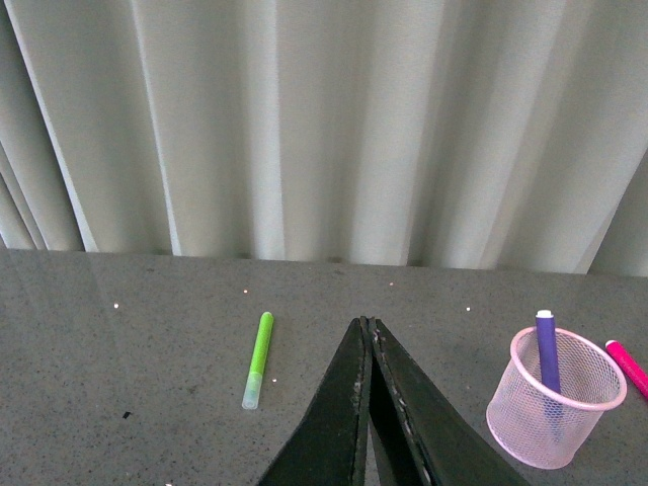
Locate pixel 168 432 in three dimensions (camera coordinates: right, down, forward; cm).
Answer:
(-14.5, 17.2, 37.4)

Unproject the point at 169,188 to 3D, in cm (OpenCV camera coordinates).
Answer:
(-21.2, -8.3, 55.5)

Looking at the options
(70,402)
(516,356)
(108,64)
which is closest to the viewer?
(516,356)

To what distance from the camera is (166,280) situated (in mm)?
574

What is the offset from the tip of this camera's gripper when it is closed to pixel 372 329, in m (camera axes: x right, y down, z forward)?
(0.002, -0.003, -0.010)

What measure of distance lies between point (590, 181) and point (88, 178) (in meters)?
0.706

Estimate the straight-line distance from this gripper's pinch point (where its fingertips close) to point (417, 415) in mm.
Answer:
36

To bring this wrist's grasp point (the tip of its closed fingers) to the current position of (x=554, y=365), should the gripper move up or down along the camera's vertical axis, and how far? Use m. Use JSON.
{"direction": "down", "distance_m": 0.085}

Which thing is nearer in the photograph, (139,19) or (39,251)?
(139,19)

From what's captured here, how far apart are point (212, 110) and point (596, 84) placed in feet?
1.628

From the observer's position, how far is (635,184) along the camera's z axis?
22.75 inches

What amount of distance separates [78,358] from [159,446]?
16.0 centimetres

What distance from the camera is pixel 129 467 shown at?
0.345 meters

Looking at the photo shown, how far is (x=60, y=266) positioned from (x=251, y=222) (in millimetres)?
288

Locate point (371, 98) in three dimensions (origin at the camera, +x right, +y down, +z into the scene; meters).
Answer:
(0.060, -0.190, 0.510)

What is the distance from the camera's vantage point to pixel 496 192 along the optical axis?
1.829 ft

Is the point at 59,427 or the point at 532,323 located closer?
the point at 59,427

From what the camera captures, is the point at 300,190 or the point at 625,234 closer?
the point at 300,190

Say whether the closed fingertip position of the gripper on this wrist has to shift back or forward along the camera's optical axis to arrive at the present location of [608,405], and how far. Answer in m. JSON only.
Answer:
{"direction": "forward", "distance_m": 0.211}

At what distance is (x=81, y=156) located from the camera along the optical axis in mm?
542

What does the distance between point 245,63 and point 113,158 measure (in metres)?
0.237

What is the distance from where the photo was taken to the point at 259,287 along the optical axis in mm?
571

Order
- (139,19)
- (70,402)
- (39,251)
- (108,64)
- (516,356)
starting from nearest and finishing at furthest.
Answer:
(516,356), (70,402), (139,19), (108,64), (39,251)

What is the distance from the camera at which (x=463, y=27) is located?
48.3 cm

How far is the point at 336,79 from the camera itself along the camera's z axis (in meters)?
0.500

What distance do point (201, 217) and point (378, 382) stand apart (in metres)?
0.565

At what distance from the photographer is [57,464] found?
34.4 centimetres
